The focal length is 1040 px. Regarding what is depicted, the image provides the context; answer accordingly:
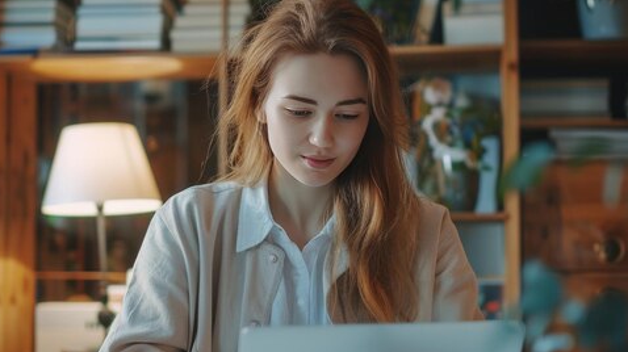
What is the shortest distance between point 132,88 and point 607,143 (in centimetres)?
318

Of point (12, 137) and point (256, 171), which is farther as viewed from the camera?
point (12, 137)

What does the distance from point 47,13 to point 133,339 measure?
77.8 inches

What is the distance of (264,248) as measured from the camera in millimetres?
1619

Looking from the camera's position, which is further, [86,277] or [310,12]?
[86,277]

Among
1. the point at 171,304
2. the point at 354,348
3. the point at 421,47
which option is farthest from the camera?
the point at 421,47

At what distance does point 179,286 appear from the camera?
154cm

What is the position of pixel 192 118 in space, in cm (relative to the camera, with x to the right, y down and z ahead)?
(-41, -19, 352)

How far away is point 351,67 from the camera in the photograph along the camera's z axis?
5.22ft

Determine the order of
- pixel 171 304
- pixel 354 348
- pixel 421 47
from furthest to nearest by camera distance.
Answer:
1. pixel 421 47
2. pixel 171 304
3. pixel 354 348

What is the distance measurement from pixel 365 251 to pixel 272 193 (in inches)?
7.3

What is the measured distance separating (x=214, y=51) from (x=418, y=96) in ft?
2.10

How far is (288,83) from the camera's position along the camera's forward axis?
157 cm

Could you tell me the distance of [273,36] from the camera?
1620mm

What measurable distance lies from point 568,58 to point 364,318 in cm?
197

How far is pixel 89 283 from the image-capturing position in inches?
138

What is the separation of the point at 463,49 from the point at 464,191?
0.43 metres

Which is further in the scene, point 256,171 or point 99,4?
point 99,4

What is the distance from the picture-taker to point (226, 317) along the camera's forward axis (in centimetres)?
157

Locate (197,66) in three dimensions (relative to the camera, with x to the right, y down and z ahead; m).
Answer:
(-0.37, -0.35, 3.30)

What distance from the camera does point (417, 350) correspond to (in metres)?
1.02

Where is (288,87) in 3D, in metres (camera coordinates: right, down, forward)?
(-0.04, -0.13, 1.57)

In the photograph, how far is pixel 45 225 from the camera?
350 centimetres
